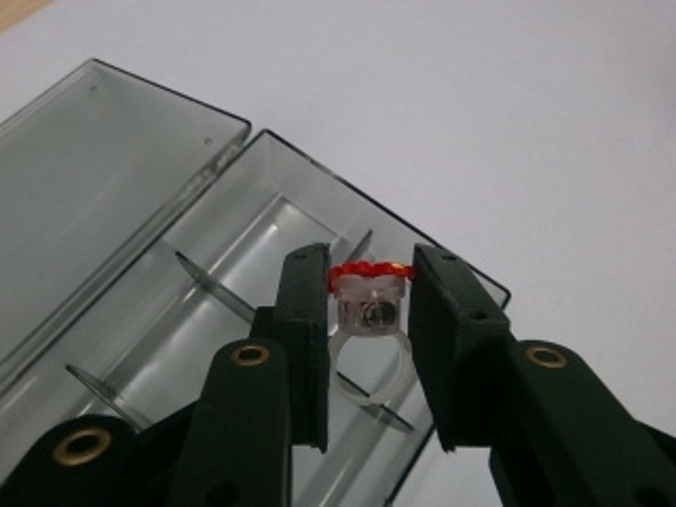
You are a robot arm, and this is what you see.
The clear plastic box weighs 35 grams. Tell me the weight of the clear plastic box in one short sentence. The clear plastic box weighs 35 grams.
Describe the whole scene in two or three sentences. Two gripper jaws hold a small translucent ring-shaped object with a decorated top. Below it is an open, see-through plastic box with dividers, its lid folded out to the left. The box rests on a plain, pale surface.
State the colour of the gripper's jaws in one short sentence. The gripper's jaws are black.
i need the depth for point (x=246, y=203) 22.3 centimeters.
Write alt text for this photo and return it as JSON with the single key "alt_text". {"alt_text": "A dark robot gripper holds a small ring-shaped item above an open, clear compartment box on a white surface."}
